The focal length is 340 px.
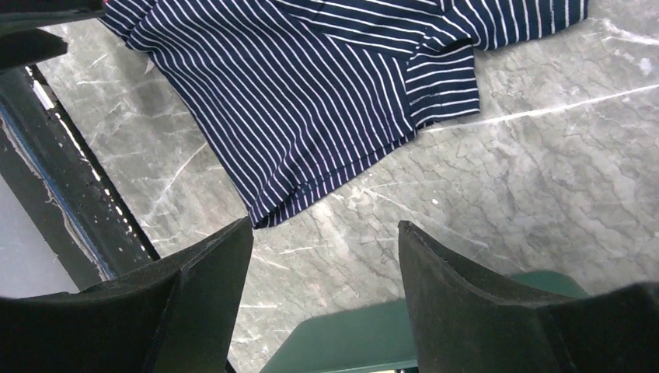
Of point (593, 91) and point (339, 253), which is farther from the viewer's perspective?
point (339, 253)

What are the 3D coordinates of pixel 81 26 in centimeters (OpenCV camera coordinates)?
(-22.3, -13.9, 29.2)

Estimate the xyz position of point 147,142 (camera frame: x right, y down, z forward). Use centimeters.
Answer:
(-16.8, -3.8, 29.8)

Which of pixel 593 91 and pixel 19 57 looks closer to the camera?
pixel 593 91

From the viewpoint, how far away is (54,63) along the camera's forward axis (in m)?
0.310

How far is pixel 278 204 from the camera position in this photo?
0.270 m

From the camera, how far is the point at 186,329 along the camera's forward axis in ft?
0.283

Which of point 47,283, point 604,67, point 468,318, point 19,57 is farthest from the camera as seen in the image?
point 47,283

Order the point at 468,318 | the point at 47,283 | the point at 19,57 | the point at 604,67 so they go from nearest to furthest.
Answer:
1. the point at 468,318
2. the point at 604,67
3. the point at 19,57
4. the point at 47,283

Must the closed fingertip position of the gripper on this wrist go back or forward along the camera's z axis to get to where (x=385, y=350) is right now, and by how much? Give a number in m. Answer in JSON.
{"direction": "forward", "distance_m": 0.048}

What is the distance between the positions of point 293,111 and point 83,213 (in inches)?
10.18

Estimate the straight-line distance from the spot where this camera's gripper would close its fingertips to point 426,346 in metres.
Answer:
0.066

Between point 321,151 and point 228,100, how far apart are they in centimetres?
8.5

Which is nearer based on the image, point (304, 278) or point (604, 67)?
point (604, 67)

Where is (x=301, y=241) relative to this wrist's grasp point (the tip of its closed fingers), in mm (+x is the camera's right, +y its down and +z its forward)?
(-22, 27, 124)

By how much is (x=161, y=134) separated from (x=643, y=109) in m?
0.341

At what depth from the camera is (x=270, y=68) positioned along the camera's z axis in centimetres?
24.4

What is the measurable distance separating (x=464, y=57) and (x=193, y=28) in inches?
7.53

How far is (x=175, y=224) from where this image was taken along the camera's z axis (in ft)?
1.017

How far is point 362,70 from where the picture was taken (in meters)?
0.224

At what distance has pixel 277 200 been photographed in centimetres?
25.6

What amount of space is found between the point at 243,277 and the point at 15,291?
0.450 metres

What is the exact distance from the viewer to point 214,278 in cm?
10.4

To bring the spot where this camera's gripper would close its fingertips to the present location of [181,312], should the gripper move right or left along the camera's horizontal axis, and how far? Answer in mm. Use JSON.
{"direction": "left", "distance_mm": 32}

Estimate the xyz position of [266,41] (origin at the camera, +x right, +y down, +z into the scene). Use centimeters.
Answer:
(-4.9, -10.2, 23.8)

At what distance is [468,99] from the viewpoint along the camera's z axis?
20.1 cm

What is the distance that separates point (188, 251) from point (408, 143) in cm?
16.6
